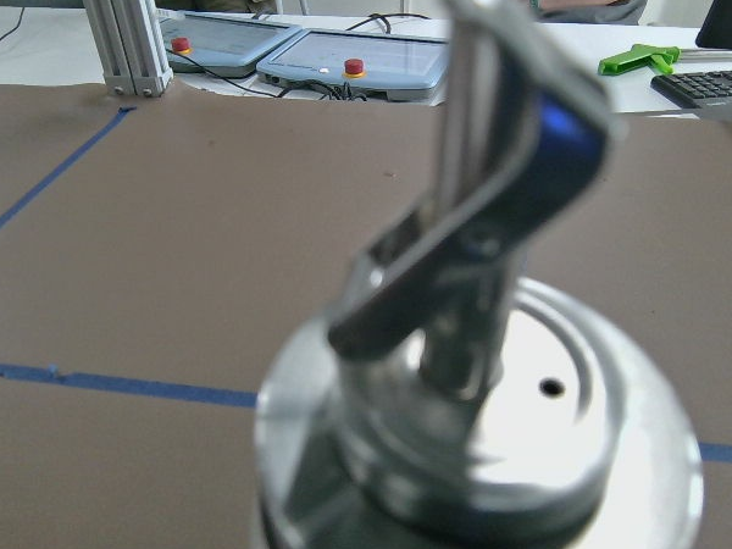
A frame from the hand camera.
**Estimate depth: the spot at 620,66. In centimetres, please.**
Approximately 92.5 centimetres.

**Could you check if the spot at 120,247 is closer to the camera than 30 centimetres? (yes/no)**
No.

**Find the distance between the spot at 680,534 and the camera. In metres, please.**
Approximately 0.132 metres.

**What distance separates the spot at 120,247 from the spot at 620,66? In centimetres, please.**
Approximately 85.3 centimetres.

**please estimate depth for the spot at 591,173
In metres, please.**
Approximately 0.096 metres.

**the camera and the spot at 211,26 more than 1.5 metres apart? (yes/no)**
No.

